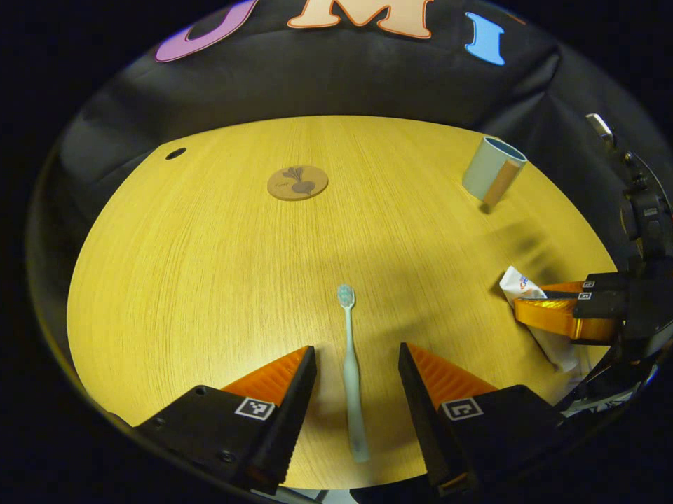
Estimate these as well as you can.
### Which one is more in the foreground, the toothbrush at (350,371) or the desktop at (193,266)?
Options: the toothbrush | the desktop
the toothbrush

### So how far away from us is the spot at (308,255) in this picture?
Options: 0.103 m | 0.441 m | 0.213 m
0.213 m

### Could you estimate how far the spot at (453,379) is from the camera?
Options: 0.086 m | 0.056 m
0.086 m

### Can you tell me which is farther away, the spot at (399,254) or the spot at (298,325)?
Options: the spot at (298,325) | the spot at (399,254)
the spot at (399,254)

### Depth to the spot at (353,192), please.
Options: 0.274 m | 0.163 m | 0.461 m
0.274 m

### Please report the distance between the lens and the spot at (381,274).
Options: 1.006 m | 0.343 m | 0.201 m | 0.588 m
0.201 m

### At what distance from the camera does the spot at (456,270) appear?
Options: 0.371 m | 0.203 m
0.203 m

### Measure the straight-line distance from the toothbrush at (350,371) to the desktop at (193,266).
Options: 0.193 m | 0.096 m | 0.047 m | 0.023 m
0.193 m

